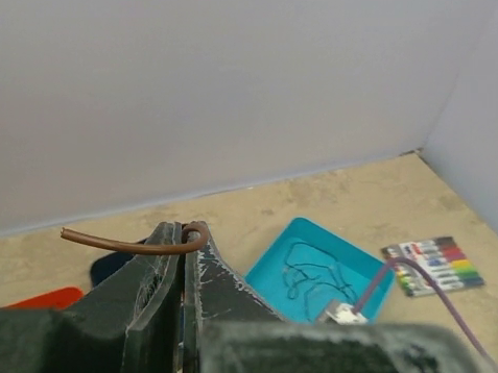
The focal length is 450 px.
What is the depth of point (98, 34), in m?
0.594
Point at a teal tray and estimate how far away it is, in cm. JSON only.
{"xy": [311, 270], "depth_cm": 74.8}
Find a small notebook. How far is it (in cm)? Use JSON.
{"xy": [434, 252], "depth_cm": 78.3}
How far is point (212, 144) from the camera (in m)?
0.797
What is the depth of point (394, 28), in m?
0.761
